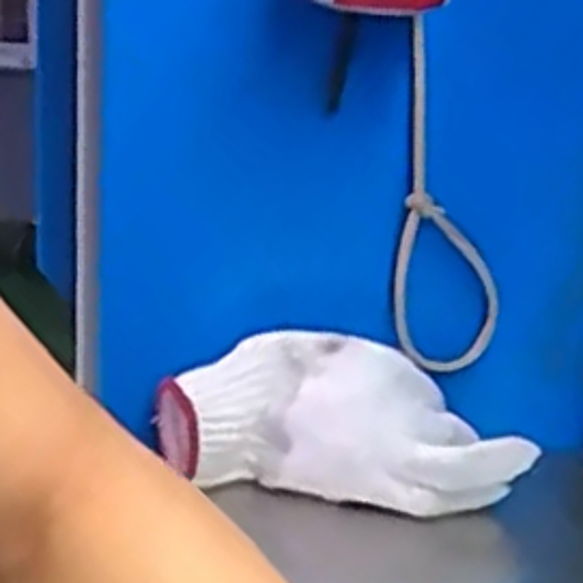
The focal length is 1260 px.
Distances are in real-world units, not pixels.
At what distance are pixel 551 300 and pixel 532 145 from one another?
0.090 m

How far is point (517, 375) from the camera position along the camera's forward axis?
742mm

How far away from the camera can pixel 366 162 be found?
0.663 m

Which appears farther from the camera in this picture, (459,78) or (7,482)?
(459,78)

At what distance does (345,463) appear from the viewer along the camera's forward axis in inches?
25.17

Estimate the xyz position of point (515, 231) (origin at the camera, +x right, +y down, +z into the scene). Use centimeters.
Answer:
(13.0, -3.5, 73.5)

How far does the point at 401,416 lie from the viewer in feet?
2.095

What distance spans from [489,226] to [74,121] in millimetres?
248

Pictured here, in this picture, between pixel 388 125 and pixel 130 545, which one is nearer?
pixel 130 545

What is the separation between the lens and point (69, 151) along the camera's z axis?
716 millimetres

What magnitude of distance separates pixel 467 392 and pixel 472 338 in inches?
2.35

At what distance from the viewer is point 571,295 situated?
2.397ft

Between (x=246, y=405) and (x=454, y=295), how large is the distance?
12.9 cm

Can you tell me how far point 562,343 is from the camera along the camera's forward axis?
73.6cm

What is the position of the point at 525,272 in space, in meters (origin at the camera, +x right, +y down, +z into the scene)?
(0.135, -0.011, 0.733)

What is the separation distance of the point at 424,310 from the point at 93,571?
37.8 centimetres

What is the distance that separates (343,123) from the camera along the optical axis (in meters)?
0.661

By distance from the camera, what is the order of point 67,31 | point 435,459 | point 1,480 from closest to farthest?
point 1,480, point 435,459, point 67,31

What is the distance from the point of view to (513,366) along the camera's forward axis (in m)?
0.741

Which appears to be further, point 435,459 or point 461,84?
point 461,84

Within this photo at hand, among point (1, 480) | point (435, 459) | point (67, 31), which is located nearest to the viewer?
point (1, 480)

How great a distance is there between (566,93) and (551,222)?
74 mm

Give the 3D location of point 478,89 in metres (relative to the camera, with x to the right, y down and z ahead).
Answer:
(0.108, -0.117, 0.729)
